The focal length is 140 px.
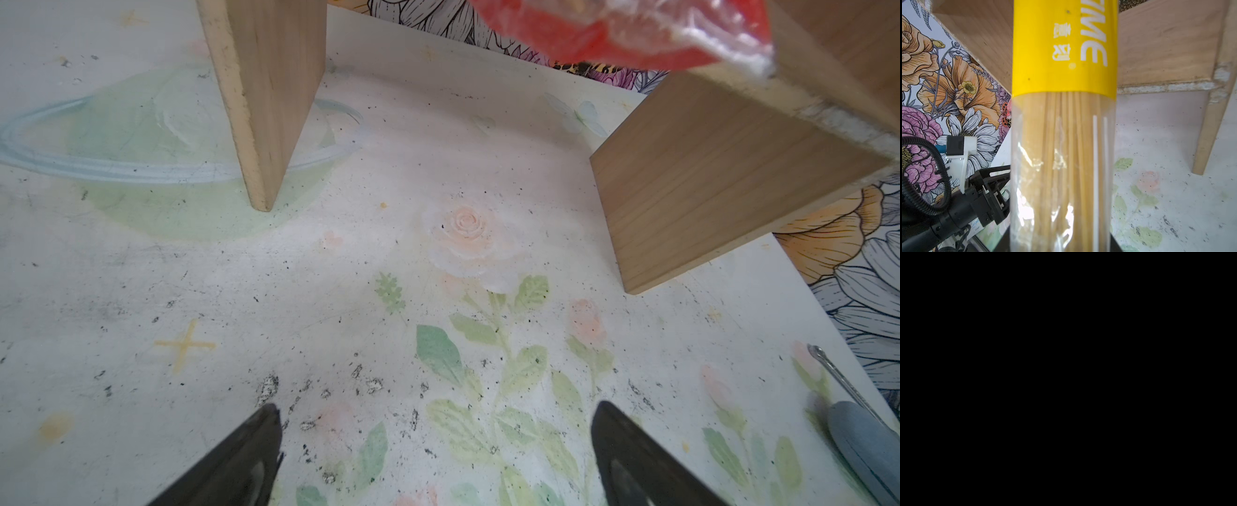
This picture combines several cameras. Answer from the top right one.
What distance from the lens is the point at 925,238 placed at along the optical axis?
0.176 metres

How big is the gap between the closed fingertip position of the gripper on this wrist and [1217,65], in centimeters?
17.0

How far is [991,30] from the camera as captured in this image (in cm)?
32.7

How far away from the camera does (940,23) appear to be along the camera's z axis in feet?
0.842

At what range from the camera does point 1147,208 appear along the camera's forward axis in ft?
0.922

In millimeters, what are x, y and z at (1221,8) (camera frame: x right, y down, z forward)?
(170, -123, 184)

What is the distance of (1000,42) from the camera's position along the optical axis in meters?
0.344

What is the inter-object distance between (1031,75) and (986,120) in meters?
0.776

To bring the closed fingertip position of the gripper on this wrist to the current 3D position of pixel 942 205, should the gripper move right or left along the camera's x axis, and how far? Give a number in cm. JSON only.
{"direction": "left", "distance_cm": 18.2}

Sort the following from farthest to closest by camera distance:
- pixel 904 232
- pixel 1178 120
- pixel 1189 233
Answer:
1. pixel 1178 120
2. pixel 1189 233
3. pixel 904 232

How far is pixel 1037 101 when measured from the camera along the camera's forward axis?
6.5 cm

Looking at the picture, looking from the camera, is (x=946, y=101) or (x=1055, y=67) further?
(x=946, y=101)

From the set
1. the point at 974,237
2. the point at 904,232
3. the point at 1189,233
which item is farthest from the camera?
the point at 974,237

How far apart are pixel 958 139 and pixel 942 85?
53.0 centimetres

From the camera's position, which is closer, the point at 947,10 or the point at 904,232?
the point at 904,232

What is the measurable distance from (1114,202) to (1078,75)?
1.044ft

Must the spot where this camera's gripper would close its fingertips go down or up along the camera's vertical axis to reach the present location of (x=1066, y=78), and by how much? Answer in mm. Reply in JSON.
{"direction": "up", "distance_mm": 76}

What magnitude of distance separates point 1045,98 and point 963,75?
0.782m

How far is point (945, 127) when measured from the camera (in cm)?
56.6

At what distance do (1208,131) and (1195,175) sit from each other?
13.7cm

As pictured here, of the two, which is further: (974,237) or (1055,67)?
(974,237)

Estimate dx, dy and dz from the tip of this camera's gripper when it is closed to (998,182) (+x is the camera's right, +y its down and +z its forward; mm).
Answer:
(-106, 30, 124)

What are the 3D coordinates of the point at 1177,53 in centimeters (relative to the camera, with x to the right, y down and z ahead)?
(12.2, -7.7, 17.8)

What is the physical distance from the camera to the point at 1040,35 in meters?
0.070

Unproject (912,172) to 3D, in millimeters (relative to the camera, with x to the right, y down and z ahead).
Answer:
(-603, 163, 475)

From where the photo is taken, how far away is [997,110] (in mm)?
769

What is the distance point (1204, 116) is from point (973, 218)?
351 millimetres
